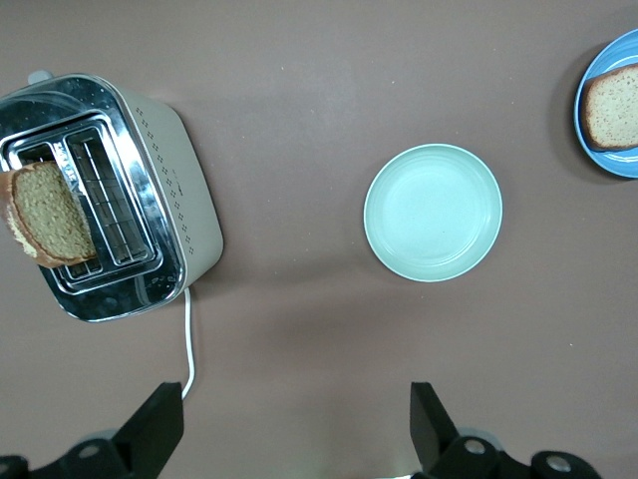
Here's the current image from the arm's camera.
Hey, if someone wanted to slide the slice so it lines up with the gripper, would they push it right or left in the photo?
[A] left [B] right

[B] right

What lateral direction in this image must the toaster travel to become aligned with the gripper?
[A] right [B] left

[A] right

